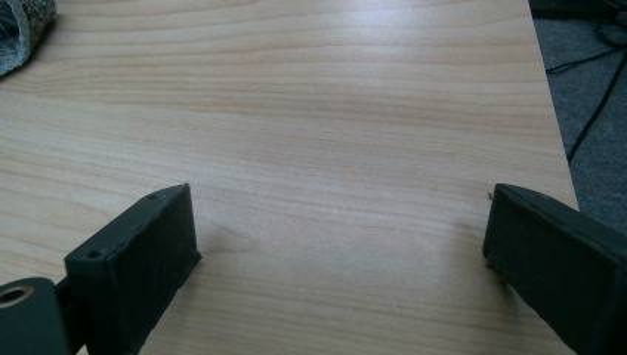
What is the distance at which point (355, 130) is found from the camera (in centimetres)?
12.1

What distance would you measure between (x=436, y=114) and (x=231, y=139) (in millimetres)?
80

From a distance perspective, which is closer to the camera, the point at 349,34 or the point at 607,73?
the point at 349,34

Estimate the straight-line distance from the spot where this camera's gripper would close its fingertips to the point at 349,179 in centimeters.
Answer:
0.7

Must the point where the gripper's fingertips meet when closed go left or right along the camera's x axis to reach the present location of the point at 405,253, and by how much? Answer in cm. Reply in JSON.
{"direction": "right", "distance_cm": 2.1}

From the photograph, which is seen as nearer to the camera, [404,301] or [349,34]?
[404,301]

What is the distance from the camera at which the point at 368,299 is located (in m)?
0.096

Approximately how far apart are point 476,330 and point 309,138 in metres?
0.081

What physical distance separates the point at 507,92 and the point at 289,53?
0.090m

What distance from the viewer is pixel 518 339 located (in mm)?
92

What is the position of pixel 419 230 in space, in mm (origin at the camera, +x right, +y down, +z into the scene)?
(35, 17, 106)

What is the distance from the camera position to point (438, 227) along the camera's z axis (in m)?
0.107

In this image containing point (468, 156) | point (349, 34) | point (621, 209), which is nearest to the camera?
point (468, 156)

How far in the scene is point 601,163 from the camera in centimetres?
80.5

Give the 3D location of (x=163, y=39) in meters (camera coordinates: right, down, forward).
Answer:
(-0.068, -0.063, 0.146)

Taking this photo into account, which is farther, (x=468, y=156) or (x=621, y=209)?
(x=621, y=209)

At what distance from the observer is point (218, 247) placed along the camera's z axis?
0.106 metres

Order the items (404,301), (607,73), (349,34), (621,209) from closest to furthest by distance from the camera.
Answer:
(404,301), (349,34), (621,209), (607,73)

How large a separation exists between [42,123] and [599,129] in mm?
1128

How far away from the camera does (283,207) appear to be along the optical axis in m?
0.109

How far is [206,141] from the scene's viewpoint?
0.122 metres

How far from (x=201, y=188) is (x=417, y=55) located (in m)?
0.103

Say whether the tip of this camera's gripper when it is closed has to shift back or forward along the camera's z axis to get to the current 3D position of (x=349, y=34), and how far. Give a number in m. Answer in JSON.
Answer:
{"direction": "forward", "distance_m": 0.030}

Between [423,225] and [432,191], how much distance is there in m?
0.013

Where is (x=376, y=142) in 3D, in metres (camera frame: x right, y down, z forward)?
(0.023, -0.013, 0.118)

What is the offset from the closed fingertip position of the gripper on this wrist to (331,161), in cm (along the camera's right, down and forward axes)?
(-0.2, -1.2, 0.4)

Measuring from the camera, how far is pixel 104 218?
11.2 cm
